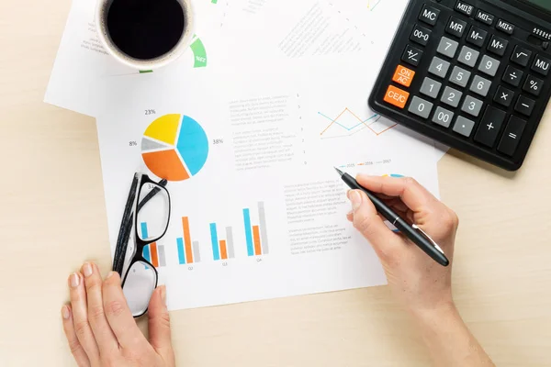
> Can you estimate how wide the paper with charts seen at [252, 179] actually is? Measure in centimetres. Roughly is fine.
That'd be about 22cm.
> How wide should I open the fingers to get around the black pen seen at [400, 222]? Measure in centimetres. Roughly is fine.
Approximately 1cm.
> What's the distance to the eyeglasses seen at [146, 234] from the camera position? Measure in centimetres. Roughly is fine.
67cm from the camera.
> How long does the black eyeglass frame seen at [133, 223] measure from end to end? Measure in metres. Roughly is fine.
around 0.13m
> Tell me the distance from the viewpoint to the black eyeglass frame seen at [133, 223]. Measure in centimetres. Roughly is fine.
The depth is 67cm.
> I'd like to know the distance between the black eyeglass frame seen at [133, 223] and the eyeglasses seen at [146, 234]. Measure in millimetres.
Somewhere around 16mm.
